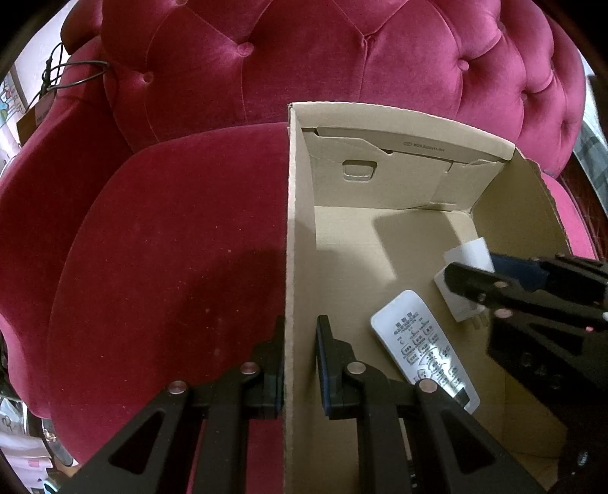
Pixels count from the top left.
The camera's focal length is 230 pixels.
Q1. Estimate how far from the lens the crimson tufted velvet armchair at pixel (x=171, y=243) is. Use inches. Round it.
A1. 9 inches

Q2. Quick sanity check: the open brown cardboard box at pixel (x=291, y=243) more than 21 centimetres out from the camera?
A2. no

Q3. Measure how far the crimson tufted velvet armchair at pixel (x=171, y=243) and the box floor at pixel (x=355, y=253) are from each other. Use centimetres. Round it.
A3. 19 centimetres

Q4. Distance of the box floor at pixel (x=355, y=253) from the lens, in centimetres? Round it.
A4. 21 centimetres

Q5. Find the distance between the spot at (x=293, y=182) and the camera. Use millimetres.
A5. 106 millimetres

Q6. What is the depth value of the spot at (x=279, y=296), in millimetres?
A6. 199 millimetres

